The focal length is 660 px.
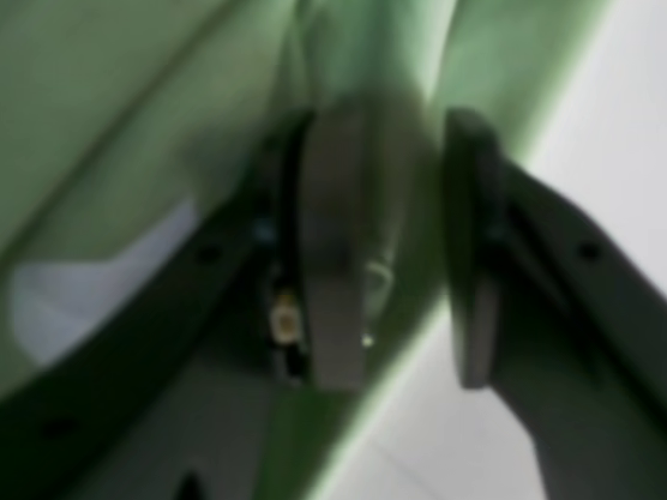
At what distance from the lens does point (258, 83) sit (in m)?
0.113

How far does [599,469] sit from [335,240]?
42mm

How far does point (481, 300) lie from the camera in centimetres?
9.0

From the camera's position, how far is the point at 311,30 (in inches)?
4.46

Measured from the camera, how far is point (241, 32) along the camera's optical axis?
0.368 feet

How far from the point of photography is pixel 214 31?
0.368ft

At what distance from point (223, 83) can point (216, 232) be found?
0.112 ft

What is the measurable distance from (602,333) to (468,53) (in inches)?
2.35

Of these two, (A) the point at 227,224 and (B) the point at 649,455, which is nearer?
(B) the point at 649,455

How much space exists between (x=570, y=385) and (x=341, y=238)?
0.034 m

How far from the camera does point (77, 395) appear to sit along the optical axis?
6.5cm

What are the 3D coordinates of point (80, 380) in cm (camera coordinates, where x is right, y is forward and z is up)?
(-2.4, 6.7, -1.2)

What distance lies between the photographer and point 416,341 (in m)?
0.109

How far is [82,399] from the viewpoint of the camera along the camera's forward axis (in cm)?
6.4

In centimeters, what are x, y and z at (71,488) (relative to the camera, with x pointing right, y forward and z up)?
(-2.0, 5.4, -1.8)

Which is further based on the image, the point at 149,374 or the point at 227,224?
the point at 227,224

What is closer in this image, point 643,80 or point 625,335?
point 625,335

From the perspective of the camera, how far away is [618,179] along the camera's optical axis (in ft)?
0.359

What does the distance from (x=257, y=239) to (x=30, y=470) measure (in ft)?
0.129

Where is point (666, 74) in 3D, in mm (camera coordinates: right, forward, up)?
(58, 108, 31)

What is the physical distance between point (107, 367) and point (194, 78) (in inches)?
2.39
